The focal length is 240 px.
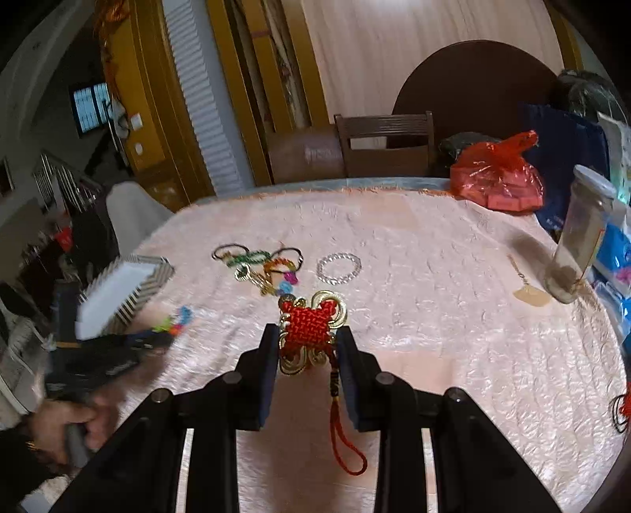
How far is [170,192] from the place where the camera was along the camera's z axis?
118.3 centimetres

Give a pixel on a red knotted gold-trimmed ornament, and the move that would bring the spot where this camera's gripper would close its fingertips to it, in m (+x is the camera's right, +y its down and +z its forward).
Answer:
(310, 323), offset (0.002, -0.008, 0.000)

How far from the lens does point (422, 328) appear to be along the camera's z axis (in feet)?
0.75

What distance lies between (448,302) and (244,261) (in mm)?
314

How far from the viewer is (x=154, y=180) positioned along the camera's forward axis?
115.2cm

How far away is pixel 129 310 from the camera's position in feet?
1.06

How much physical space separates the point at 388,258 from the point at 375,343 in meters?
0.14

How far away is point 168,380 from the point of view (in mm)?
233

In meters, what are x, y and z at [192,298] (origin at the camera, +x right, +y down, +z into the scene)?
(-0.175, 0.045, 0.349)

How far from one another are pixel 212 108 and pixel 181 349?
3.757 feet

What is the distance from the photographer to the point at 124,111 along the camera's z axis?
0.86m

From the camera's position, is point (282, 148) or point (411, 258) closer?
point (411, 258)

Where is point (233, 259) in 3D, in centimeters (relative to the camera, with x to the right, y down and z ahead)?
(-12.5, -1.9, 41.1)

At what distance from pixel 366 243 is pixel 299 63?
903 millimetres

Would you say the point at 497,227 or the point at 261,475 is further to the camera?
the point at 497,227

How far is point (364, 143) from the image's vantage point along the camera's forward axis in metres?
0.90

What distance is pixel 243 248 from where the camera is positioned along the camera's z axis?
432mm

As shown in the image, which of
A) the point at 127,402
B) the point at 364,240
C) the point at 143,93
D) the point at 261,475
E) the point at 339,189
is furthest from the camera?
the point at 143,93
